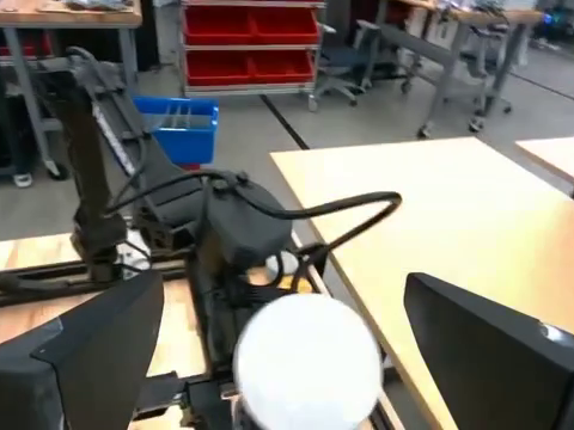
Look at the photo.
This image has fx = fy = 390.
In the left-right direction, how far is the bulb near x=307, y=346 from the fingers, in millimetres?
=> 13 mm right
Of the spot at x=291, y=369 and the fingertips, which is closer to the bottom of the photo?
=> the spot at x=291, y=369
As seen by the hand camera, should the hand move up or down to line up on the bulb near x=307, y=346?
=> down
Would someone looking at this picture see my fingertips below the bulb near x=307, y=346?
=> no
